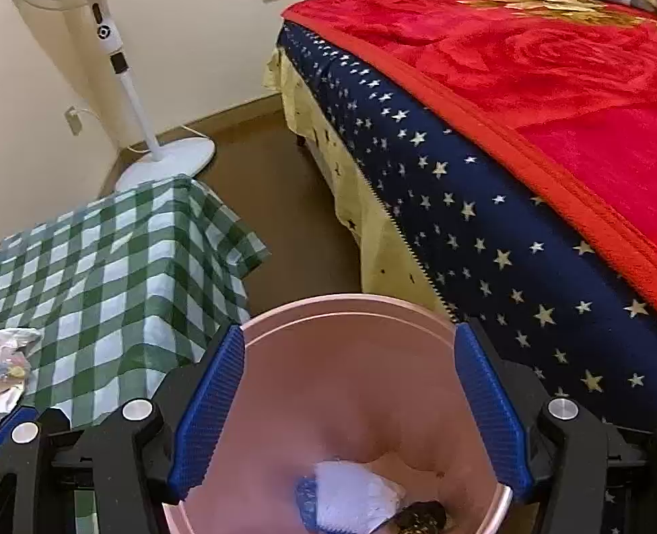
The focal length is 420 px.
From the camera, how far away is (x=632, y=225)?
0.480 feet

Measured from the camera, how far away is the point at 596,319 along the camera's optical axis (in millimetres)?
145

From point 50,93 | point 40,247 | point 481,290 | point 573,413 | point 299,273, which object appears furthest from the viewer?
point 50,93

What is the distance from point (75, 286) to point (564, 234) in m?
0.482

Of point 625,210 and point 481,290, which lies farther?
point 481,290

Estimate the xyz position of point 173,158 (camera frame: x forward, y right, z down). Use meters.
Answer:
(1.315, -0.535, -0.361)

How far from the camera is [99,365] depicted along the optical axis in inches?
12.69

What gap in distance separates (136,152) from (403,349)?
4.851ft

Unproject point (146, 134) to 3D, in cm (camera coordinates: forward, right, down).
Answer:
(126.3, -62.6, -43.8)

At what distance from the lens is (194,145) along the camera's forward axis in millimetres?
1373

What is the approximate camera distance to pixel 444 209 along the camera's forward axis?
255mm

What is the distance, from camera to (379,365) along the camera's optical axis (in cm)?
36.2

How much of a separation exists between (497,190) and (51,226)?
0.615 metres

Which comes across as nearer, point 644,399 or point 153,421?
point 153,421

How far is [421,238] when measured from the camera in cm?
30.7

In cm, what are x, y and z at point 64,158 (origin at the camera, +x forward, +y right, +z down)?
(103.2, -80.1, -30.5)

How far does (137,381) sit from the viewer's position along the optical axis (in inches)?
11.77

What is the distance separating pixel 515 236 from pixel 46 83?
1.338 meters

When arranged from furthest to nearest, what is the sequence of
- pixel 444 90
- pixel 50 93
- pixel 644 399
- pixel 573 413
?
pixel 50 93
pixel 444 90
pixel 644 399
pixel 573 413

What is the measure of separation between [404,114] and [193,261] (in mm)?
289

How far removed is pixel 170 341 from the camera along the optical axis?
1.141 ft

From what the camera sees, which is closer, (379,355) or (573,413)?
(573,413)

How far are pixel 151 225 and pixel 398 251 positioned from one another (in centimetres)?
29.2
